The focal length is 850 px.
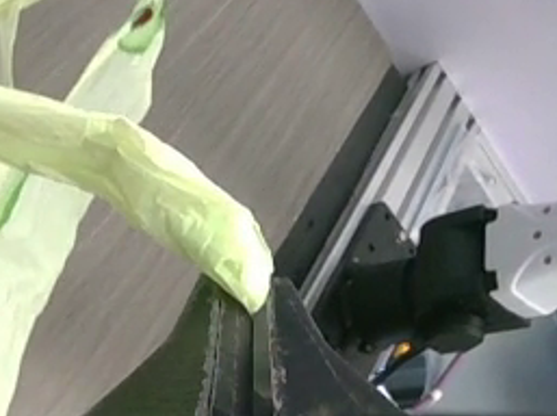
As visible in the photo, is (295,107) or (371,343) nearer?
(371,343)

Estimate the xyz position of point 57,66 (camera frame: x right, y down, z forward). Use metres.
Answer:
(-0.136, -0.087, 0.518)

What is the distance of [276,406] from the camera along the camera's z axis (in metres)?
0.085

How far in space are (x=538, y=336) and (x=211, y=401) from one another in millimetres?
835

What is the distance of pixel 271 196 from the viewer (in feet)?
2.088

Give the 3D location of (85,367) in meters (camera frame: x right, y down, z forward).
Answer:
(-0.110, 0.090, 0.485)

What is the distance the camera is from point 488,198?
874 millimetres

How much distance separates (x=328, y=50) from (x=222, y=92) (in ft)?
0.488

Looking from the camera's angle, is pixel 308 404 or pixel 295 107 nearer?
pixel 308 404

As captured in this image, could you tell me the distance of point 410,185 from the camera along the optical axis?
771 mm

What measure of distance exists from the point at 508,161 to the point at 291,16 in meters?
0.335

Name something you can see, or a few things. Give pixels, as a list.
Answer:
- bag (70,146)

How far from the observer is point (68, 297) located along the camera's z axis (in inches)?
19.15

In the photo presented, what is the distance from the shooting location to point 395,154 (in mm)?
765

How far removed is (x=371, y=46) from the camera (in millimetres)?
786

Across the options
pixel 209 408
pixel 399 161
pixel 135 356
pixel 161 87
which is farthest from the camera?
pixel 399 161

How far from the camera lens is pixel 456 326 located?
0.568 metres

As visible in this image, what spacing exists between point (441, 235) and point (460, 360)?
21.5 cm
